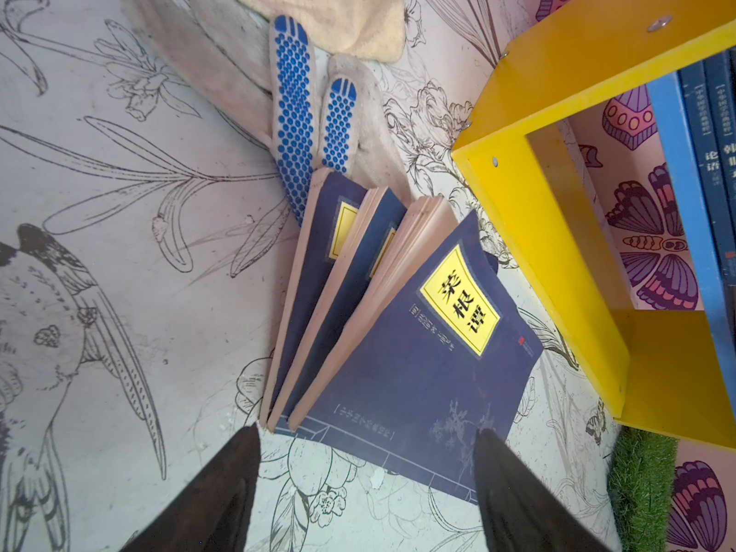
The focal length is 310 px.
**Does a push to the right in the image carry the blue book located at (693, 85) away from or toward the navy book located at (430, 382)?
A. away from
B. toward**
A

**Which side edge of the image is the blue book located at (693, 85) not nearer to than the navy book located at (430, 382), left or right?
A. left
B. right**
A

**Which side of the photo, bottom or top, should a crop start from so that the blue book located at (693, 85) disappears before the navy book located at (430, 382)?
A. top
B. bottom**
A

